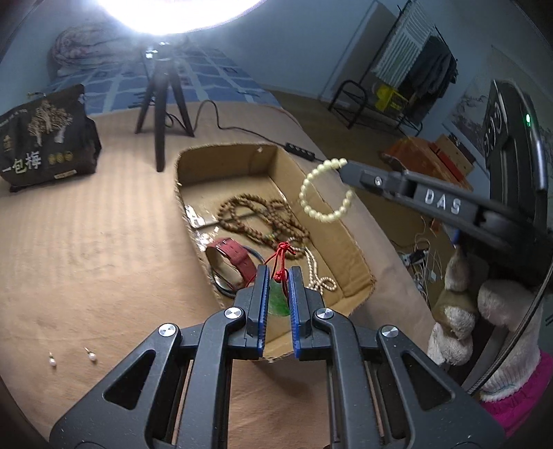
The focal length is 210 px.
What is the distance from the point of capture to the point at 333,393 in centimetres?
4.8

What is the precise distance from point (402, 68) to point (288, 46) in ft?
3.602

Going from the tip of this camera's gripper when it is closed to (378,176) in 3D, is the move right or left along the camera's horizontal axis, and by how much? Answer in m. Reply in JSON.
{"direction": "right", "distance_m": 0.072}

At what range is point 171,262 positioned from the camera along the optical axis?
0.225 m

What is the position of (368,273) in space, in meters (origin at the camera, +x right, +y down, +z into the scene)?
(0.111, 0.067, 0.236)

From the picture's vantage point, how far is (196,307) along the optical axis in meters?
0.205

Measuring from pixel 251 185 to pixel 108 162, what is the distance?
25.8 centimetres

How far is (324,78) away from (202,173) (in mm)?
2018

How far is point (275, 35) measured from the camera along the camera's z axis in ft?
3.905

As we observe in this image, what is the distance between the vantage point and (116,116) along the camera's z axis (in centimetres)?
33.9

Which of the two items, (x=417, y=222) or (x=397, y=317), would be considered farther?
(x=417, y=222)

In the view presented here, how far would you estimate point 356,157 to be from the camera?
53.38 inches

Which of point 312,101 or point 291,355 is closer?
point 291,355

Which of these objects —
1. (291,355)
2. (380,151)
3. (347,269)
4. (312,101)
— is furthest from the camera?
(312,101)

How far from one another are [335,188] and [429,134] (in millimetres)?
3158

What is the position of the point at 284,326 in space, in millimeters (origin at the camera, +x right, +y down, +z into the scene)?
(8, 124, 221)

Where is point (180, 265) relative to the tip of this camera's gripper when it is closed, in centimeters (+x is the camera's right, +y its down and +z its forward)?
(-11.3, 2.0, 9.6)

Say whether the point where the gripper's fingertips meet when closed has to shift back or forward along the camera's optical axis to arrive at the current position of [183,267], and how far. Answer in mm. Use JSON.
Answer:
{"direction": "forward", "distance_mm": 96}

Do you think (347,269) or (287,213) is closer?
(347,269)

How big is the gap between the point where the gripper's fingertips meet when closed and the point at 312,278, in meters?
0.151

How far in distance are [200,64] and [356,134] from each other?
1387 mm

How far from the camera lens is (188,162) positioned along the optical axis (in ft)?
0.872

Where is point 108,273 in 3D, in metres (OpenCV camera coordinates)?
(-0.196, 0.063, 0.182)

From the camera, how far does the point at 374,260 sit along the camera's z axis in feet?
1.132

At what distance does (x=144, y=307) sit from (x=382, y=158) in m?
1.780

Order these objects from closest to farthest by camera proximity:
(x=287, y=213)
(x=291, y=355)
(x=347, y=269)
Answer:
(x=291, y=355) → (x=347, y=269) → (x=287, y=213)

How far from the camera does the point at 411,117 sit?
75.98 inches
